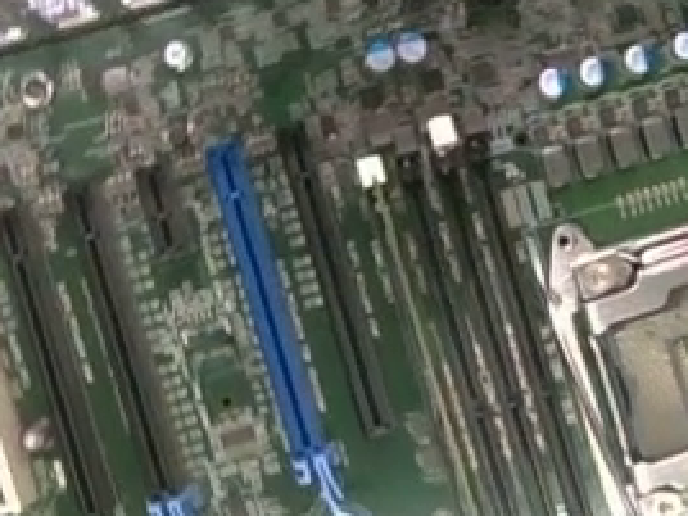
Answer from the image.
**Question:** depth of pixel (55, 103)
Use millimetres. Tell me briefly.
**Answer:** 300 mm.

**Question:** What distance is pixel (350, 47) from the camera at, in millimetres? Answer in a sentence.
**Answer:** It's roughly 296 mm from the lens.

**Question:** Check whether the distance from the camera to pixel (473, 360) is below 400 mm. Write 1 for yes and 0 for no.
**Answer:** 1

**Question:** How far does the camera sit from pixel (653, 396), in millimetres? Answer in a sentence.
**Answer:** It's about 290 mm away.

